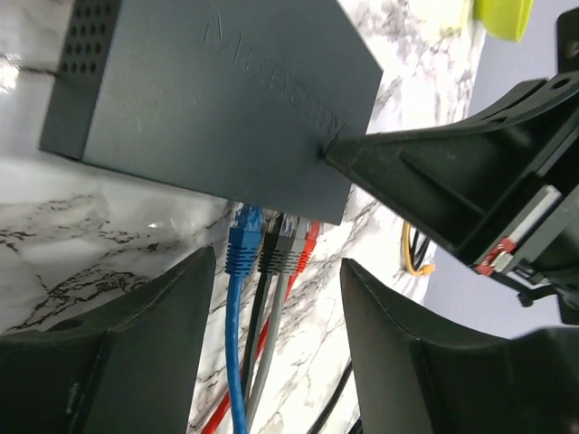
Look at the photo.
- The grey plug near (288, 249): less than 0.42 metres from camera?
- Yes.
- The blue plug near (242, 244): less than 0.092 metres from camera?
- No.
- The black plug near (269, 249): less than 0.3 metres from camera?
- Yes.
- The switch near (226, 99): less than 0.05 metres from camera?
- No.
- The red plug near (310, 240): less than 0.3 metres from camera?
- Yes.
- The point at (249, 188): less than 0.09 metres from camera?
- No.
